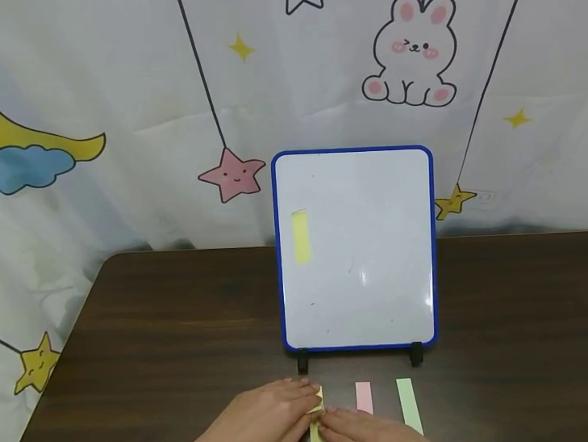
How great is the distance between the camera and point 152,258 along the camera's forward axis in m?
0.719

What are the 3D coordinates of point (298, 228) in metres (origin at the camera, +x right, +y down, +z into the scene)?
(0.006, 0.012, 0.504)

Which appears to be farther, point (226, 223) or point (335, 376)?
point (226, 223)

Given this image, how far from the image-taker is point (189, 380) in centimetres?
52.0

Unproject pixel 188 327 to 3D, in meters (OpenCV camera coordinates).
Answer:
(-0.155, 0.177, 0.579)

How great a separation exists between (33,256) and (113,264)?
0.141 m

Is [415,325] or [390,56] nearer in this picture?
[390,56]

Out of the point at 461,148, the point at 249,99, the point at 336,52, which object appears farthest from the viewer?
the point at 461,148

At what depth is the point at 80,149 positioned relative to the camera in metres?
0.555

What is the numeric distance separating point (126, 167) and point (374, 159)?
14.09 inches

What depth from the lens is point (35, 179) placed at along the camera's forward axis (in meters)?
0.577

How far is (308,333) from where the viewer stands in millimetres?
511

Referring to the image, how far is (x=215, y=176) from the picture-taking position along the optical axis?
0.572 meters

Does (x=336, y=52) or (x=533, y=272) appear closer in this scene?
(x=336, y=52)

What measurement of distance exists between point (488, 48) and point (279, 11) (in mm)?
248

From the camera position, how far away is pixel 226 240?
690mm

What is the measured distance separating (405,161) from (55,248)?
1.765 ft

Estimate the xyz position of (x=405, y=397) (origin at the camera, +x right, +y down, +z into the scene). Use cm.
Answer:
(14.5, 25.4, 47.7)

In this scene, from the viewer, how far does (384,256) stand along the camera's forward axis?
496mm

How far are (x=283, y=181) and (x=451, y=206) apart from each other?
33.4cm

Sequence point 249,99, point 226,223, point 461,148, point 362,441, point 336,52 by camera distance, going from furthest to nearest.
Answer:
1. point 226,223
2. point 461,148
3. point 249,99
4. point 336,52
5. point 362,441

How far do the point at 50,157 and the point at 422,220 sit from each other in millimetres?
522

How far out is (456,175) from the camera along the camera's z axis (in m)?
0.590
